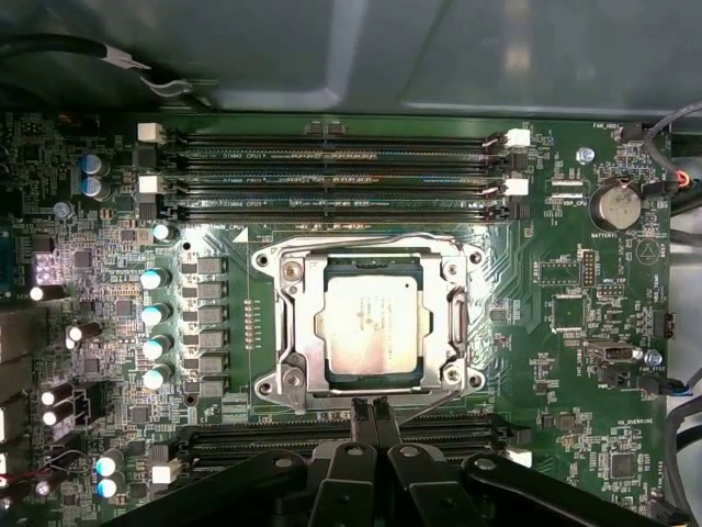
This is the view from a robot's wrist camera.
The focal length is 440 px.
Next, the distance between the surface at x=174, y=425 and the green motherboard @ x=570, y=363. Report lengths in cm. 18.4 cm
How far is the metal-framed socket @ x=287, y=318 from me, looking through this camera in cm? 18.7 cm
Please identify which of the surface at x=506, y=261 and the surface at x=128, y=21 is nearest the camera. the surface at x=128, y=21
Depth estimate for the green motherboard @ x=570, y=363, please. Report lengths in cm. 20.4 cm
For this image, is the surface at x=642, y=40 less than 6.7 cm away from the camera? no
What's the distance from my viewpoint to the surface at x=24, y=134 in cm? 18.1 cm
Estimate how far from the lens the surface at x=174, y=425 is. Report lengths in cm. 19.0 cm
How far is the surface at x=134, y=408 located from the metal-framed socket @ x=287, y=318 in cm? 7.8 cm
